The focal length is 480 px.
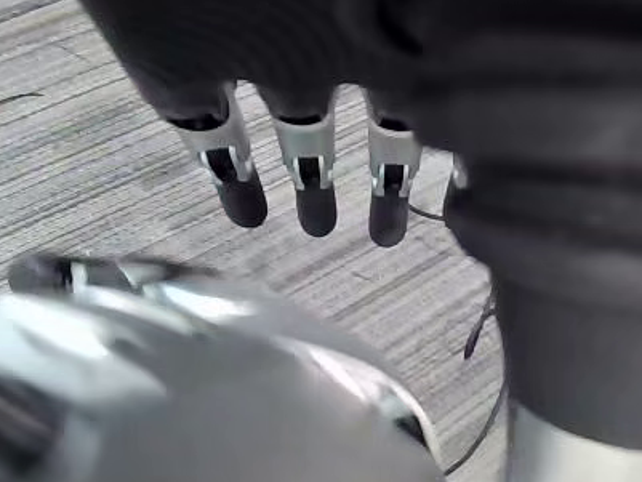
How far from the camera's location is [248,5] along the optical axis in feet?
0.211

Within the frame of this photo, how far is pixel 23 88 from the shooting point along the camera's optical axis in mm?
599

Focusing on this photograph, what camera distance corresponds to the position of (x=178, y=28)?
0.073 meters

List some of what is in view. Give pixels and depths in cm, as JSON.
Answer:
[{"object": "floor", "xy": [36, 101], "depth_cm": 59.6}]

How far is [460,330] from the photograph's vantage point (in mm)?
582

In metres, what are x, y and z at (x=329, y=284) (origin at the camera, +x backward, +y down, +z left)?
(-0.581, 0.052, -0.010)

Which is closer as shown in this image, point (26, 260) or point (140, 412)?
point (140, 412)

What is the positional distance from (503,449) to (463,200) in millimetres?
587

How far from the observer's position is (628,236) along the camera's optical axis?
0.158 ft

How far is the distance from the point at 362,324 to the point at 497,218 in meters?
0.524

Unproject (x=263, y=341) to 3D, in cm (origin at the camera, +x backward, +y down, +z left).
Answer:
(-20.8, 4.4, 2.5)

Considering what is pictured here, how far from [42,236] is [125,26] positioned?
1.788 feet

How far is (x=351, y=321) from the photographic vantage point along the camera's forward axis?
0.572 metres

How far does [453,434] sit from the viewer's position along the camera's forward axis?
54.6 centimetres

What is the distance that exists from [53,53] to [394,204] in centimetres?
53.0

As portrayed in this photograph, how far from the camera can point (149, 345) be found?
0.179 meters

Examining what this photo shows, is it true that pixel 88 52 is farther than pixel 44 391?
Yes

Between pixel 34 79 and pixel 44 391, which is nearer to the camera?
pixel 44 391
